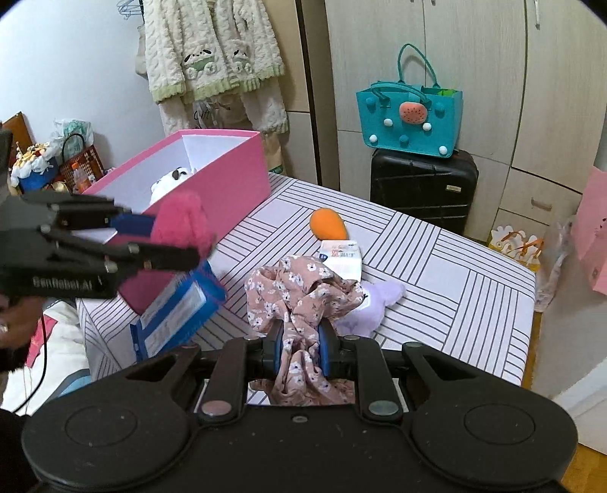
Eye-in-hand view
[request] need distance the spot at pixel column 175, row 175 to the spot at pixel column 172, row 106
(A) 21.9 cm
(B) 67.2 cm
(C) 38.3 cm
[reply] (B)
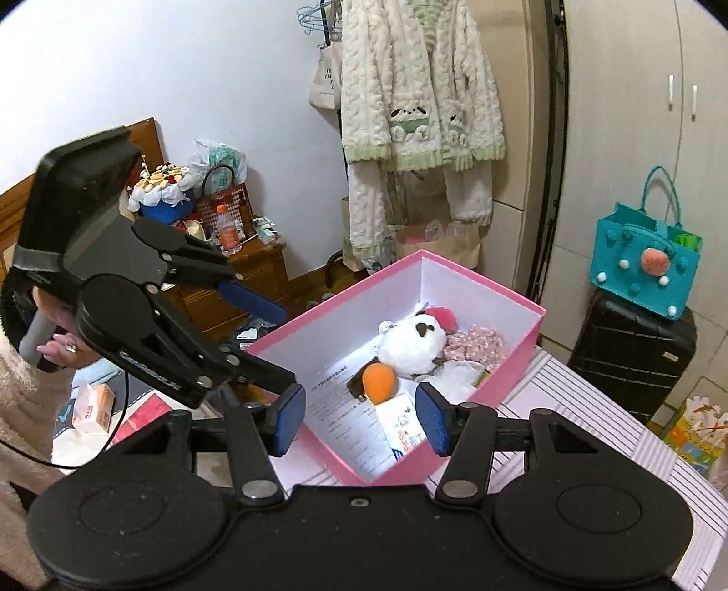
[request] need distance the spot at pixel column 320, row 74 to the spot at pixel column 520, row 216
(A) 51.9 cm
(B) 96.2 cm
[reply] (B)
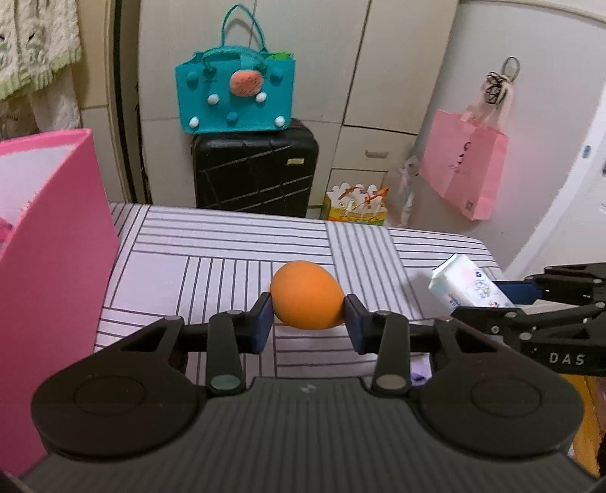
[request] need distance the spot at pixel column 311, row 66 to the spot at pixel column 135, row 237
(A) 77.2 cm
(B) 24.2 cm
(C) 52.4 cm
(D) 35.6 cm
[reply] (A)
